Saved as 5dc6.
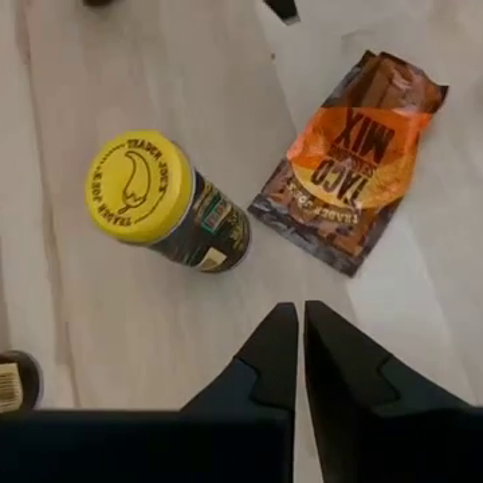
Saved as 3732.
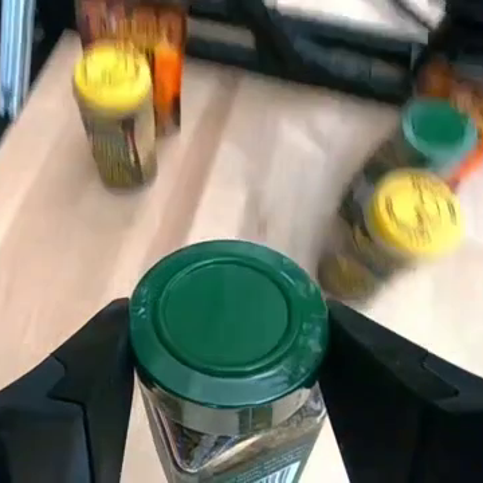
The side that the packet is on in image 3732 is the left.
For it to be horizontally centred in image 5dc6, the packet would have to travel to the left.
